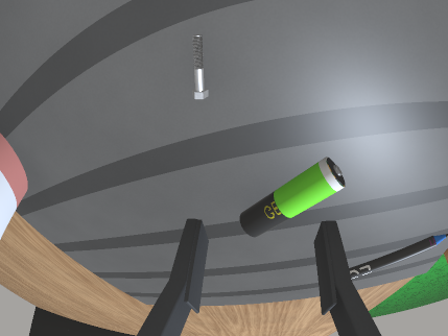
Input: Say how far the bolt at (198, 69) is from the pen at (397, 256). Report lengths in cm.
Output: 17.8 cm
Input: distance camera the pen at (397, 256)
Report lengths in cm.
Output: 13.3 cm
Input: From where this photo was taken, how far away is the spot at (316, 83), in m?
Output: 0.071 m
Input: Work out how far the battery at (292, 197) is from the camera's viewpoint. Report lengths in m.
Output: 0.091 m
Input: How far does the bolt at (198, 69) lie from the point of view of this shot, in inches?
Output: 2.7 in
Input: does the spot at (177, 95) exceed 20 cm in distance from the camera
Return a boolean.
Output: false
